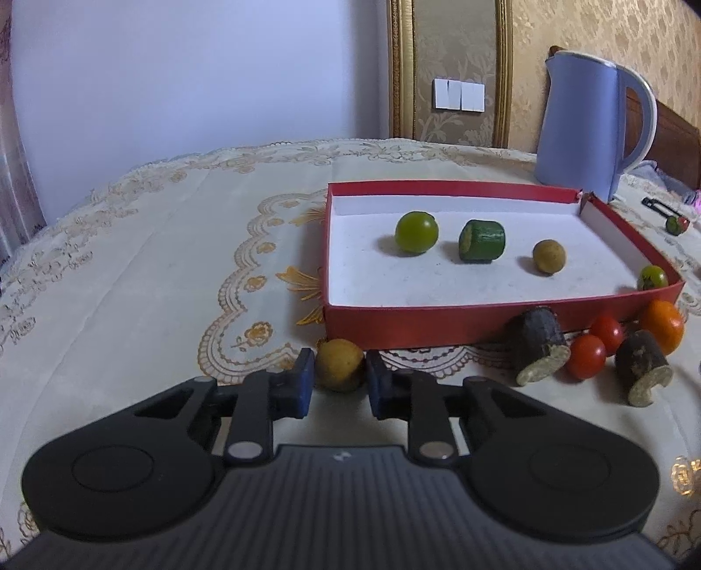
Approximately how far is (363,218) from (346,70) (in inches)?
28.37

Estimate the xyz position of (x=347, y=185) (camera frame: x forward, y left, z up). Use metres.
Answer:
(0.313, -0.006, 0.090)

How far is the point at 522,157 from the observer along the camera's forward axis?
571 mm

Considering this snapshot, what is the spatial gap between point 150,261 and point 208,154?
425 millimetres

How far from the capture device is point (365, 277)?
23.9 centimetres

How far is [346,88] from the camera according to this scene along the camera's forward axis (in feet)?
2.734

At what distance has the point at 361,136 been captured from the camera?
0.924m

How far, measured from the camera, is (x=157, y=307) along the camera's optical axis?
8.62 inches

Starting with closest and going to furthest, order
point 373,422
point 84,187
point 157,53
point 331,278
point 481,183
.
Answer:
point 373,422 < point 331,278 < point 481,183 < point 157,53 < point 84,187

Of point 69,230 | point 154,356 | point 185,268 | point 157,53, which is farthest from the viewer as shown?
point 157,53

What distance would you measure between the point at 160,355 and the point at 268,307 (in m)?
0.080

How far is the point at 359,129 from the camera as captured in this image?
908 millimetres

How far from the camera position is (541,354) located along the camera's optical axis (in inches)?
5.40

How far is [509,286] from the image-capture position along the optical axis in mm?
223

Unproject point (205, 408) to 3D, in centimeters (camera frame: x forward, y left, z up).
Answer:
(8.0, 3.8, -3.6)

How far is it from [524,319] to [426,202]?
0.630ft

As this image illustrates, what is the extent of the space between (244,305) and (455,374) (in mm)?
143

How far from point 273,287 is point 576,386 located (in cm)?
21.3

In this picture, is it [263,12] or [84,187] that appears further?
[84,187]

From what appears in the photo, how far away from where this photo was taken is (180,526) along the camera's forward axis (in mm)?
37

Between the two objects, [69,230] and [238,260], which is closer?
[238,260]

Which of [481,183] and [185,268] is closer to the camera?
[185,268]

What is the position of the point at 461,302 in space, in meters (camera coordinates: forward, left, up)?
(0.211, -0.082, -0.017)
